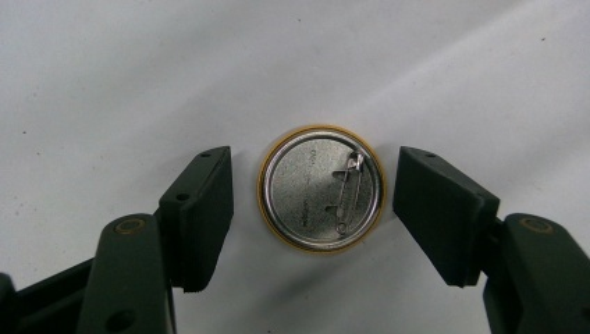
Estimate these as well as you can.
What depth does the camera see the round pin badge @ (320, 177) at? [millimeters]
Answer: 105
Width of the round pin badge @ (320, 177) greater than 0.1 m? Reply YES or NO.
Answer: NO
